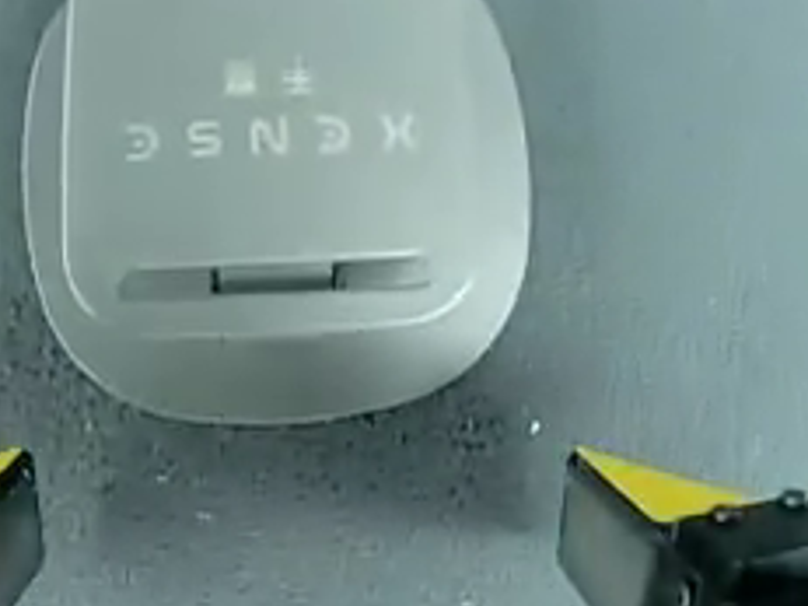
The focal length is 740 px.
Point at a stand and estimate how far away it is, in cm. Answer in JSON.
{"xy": [271, 169], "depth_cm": 10.2}
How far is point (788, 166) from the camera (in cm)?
12.4
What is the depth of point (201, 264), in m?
0.10
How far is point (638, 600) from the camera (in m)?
0.08
